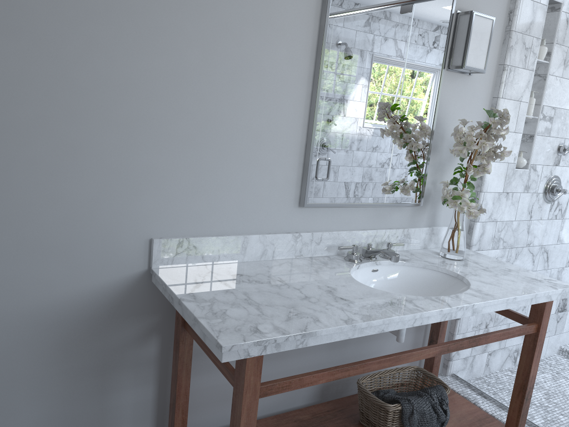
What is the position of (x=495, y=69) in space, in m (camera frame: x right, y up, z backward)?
(1.07, 0.73, -2.49)

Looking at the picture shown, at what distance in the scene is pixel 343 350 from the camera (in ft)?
7.81

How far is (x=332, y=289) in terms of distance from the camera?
1752 mm

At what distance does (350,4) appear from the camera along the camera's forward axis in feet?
6.34

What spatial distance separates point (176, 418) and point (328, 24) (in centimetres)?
161

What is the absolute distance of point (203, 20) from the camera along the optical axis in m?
1.68

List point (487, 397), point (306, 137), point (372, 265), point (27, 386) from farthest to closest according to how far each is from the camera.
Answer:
1. point (487, 397)
2. point (372, 265)
3. point (306, 137)
4. point (27, 386)

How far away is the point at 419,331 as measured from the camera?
2642 mm

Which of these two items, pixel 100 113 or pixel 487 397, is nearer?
pixel 100 113

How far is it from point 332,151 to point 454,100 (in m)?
0.76

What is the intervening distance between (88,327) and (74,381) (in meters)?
0.20

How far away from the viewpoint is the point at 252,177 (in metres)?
1.91

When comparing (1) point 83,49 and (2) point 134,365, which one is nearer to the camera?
(1) point 83,49

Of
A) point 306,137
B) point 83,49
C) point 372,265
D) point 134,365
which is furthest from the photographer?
point 372,265

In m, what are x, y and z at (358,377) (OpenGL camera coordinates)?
(0.37, -0.83, -2.48)

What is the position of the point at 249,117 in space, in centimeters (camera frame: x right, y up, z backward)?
(-13, 36, -185)

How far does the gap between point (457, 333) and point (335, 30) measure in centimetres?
178

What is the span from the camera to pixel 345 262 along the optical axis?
82.5 inches

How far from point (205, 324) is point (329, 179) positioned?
36.7 inches

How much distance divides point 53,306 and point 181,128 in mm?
735

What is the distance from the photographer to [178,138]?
1725 mm

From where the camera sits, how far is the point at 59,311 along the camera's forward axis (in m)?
1.65

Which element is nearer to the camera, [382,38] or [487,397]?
[382,38]
